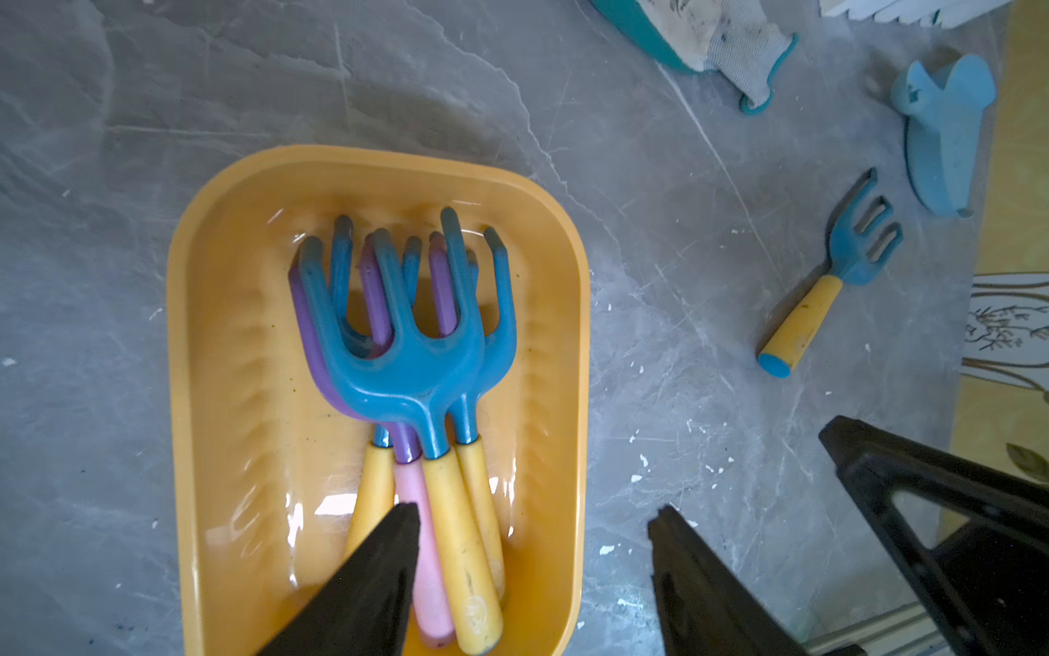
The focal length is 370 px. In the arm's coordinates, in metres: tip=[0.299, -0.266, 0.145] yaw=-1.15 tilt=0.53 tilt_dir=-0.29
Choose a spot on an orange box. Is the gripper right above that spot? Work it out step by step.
Orange box: pixel (267, 452)
Going straight down, the gripper lands at: (455, 402)
Offset right in the image ≈ -0.092 m
Offset up in the image ≈ -0.020 m
Image right, in the arm's axes = (cos(yaw), sin(yaw)) = (cos(-1.15), sin(-1.15)) = (0.408, -0.913)
Image up, in the arm's axes = (-sin(yaw), cos(yaw)) = (0.913, 0.408)
Move = offset right · image right + offset up · image up = -0.092 · (0.408, -0.913) + (-0.020) · (0.913, 0.408) = (-0.056, 0.076) m
New position = tip + move = (0.299, -0.266) + (-0.056, 0.076) = (0.243, -0.190) m
Distance to move = √((-0.056)² + 0.076²) = 0.094 m
Lined up (within 0.02 m)? 0.094 ≥ 0.02, so no
